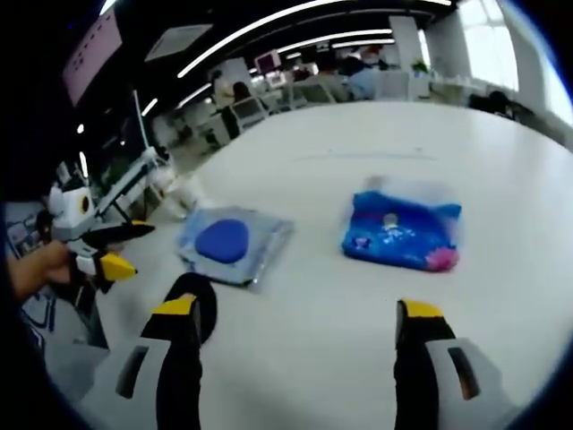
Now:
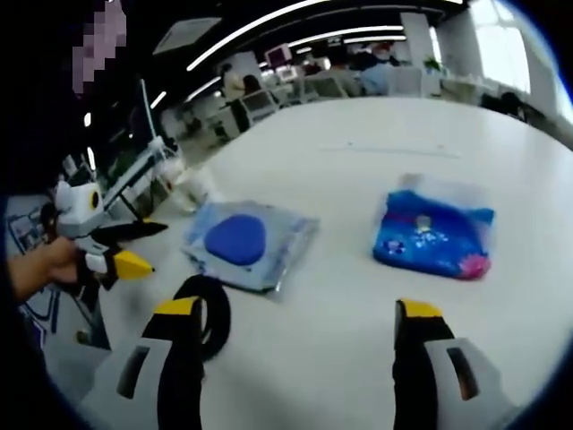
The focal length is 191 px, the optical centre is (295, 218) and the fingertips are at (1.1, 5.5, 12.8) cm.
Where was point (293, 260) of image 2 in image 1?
[271, 257]
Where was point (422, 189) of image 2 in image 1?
[387, 189]
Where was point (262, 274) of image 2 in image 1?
[244, 270]
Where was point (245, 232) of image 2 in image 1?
[231, 234]
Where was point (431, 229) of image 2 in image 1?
[398, 226]
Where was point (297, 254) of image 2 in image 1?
[275, 252]
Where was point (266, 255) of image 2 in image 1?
[248, 254]
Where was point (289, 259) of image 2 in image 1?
[267, 256]
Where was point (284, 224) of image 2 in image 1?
[265, 226]
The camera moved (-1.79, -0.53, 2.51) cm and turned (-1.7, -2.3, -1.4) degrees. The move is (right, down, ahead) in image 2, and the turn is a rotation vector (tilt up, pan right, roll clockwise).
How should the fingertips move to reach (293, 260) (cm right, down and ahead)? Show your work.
Match in image 1: (271, 257)
Lens distortion: small
Corrected for the turn = (271, 257) rotated by (1.7, 2.3, 1.4) degrees = (278, 250)
Shift in x = 278 - 293 = -15 px
Pixels from centre = 278 - 295 = -17 px
Depth = (focal length × move right - pixels from centre × move ahead) / shift = (191 × (-1.79) - (-17) × 2.51) / (-15) = (-341.89 - (-42.67)) / (-15) = -299.22 / (-15) = 19.9 cm
Right of the camera ≈ -0.1 cm
Down from the camera ≈ 4.5 cm
From the fingertips = (right, down, depth) - fingertips = (-0.1, 4.5, 19.9) - (1.1, 5.5, 12.8) = (-1.2, -1.0, 7.1) cm
Would the fingertips close on that exact spot? no
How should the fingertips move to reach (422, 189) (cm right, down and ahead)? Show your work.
Match in image 1: (387, 189)
Lens distortion: too large to triangulate
Depth ≈ 16.0 cm
Right of the camera ≈ 12.8 cm
Down from the camera ≈ -2.9 cm
From the fingertips = (right, down, depth) - fingertips = (12.8, -2.9, 16.0) - (1.1, 5.5, 12.8) = (11.7, -8.4, 3.2) cm
Would the fingertips close on that exact spot? no
